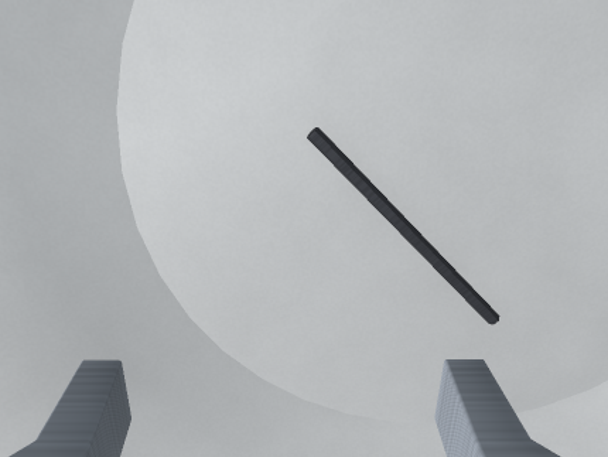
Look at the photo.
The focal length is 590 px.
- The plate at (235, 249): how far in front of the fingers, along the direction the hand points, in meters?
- Approx. 0.02 m.
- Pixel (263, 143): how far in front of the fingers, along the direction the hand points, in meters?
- Approx. 0.02 m.
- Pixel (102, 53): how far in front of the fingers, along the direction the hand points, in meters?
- Approx. 0.02 m.
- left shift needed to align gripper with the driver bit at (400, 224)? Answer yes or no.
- no
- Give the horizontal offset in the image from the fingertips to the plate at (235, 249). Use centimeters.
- About 1 cm to the left, I think.
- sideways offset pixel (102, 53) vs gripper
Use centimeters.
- Should be 4 cm to the left.
